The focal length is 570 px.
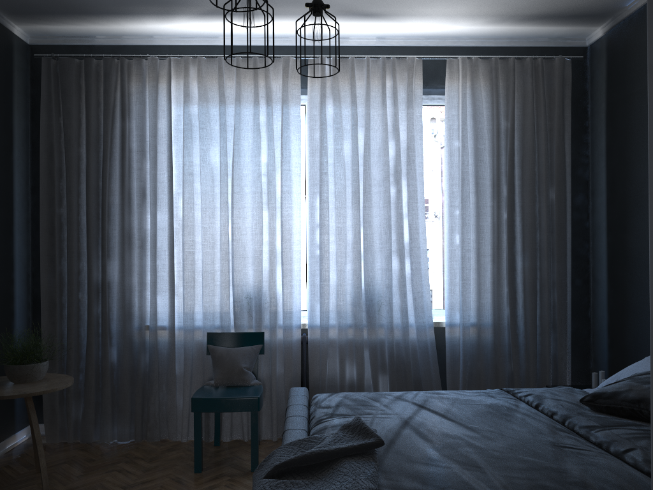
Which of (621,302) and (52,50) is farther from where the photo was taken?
(52,50)

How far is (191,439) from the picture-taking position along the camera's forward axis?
4.09m

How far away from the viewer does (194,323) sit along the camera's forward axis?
4.08m

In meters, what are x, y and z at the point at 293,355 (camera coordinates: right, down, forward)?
(-0.24, 0.73, 4.09)

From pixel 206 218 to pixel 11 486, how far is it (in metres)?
2.03

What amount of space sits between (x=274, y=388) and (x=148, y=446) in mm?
966

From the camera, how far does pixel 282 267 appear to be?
160 inches

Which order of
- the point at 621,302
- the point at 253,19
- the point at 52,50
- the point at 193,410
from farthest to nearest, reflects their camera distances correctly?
the point at 52,50
the point at 621,302
the point at 193,410
the point at 253,19

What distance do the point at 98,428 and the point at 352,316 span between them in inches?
79.4

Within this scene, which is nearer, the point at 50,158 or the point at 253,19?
the point at 253,19

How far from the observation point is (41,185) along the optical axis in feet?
13.3

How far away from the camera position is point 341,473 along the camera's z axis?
179 cm

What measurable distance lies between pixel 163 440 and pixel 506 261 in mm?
2824

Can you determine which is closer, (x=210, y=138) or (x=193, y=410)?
(x=193, y=410)

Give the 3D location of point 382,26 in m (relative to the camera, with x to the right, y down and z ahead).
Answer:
(0.41, -1.66, 4.12)

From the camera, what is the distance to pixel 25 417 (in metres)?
4.19

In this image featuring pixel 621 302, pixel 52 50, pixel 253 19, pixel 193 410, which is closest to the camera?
pixel 253 19

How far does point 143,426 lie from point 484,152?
319cm

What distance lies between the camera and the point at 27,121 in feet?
13.9

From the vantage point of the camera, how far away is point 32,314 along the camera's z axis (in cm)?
427

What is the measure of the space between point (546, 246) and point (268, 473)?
3.00m

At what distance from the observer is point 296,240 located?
162 inches

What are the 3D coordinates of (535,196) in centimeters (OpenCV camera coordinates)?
(152, -42, 412)
